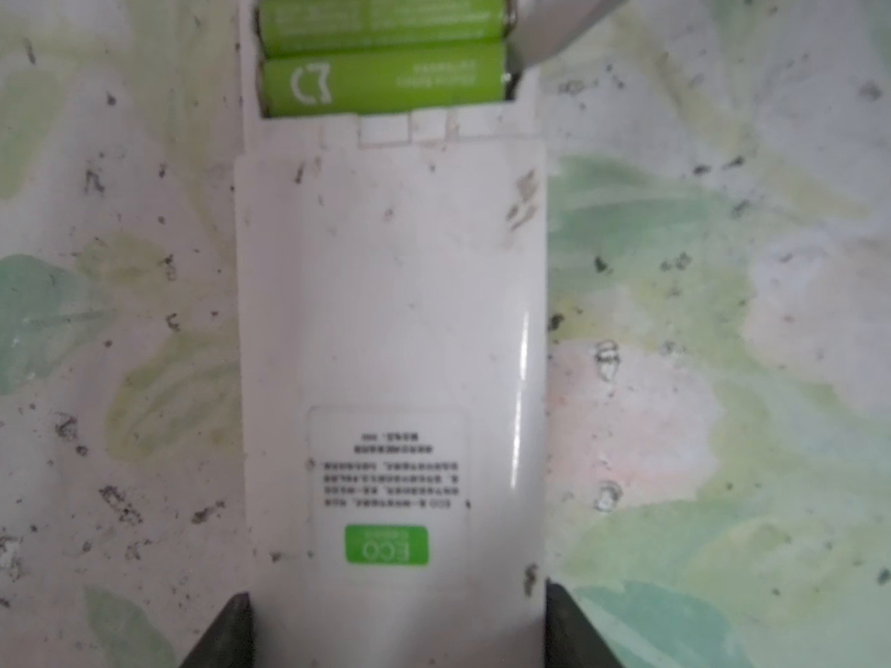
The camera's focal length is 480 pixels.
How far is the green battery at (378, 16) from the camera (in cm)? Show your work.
Physical size ≈ 4.2 cm
Endpoints: (259, 26), (506, 7)
Size in the image = √((506 − 259)² + (26 − 7)²) = 248 px
Depth = focal length × physical size ÷ size in the image = 480 × 4.2 ÷ 248 = 8.1 cm
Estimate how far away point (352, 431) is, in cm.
8.1
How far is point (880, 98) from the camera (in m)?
0.082
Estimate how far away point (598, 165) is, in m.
0.090
